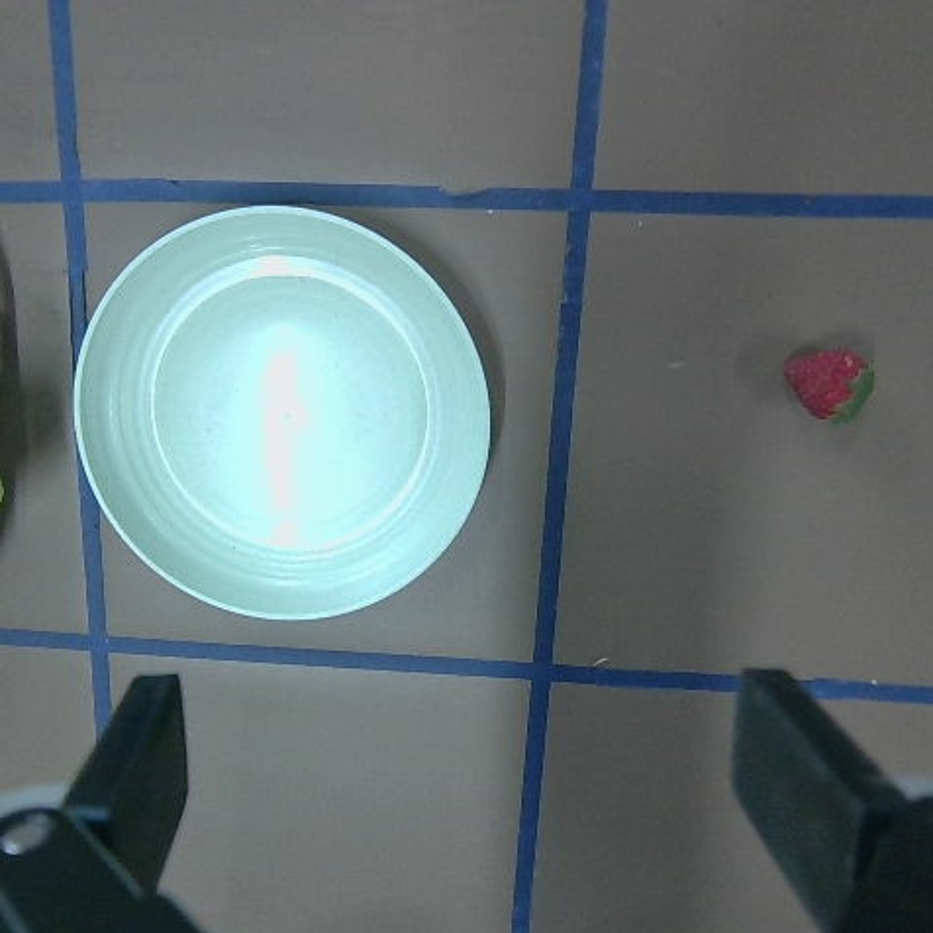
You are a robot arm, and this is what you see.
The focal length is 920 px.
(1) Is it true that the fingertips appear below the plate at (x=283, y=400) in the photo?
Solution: Yes
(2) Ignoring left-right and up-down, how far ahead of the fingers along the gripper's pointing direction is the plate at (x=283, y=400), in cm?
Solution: 29.3 cm
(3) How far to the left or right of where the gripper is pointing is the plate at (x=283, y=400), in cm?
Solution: Left: 7.1 cm
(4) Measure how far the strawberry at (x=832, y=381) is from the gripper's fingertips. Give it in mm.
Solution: 311 mm
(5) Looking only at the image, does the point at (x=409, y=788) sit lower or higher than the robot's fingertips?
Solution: Lower
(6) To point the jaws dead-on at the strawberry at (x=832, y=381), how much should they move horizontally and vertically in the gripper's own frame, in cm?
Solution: Right: 17.5 cm / up: 2.6 cm
